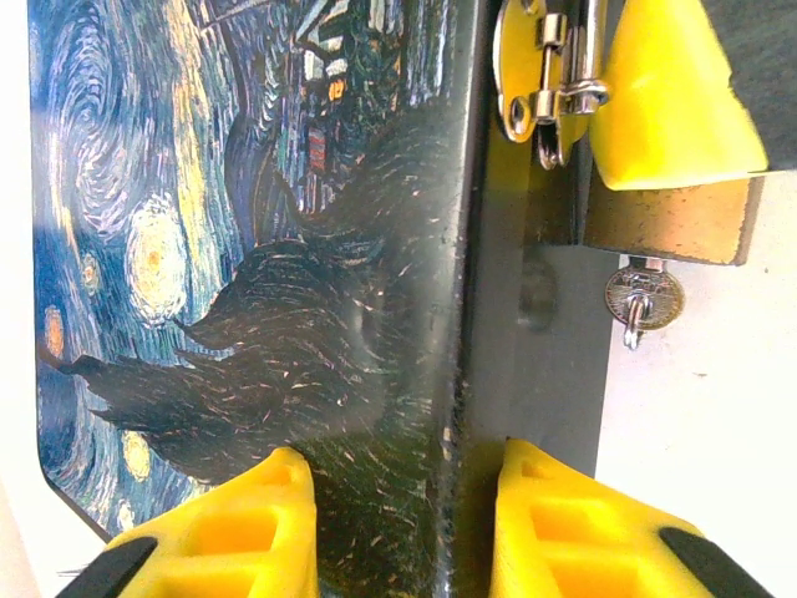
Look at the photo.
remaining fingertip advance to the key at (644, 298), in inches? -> 1.6
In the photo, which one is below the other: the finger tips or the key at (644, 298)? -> The finger tips
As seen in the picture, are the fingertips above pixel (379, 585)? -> Yes
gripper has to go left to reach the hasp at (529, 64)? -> No
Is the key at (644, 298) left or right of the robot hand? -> right
